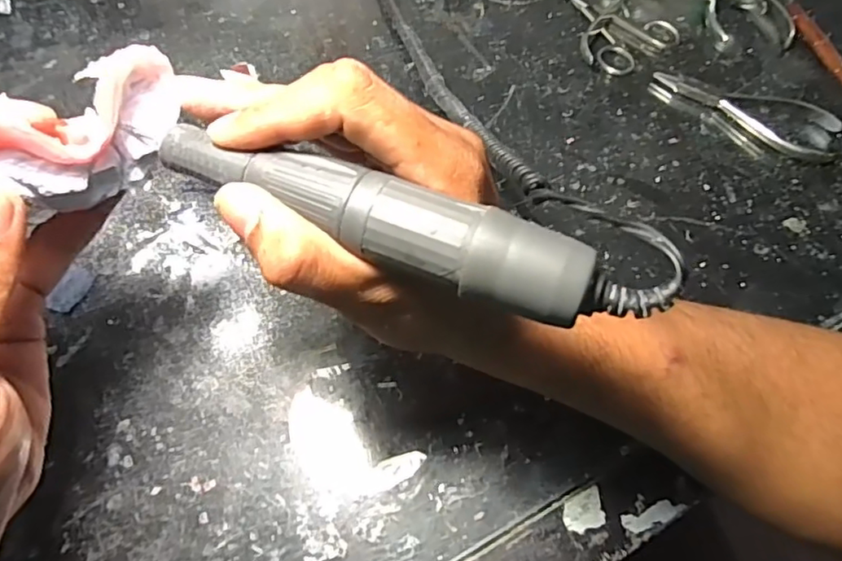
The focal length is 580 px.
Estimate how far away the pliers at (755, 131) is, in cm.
40.9
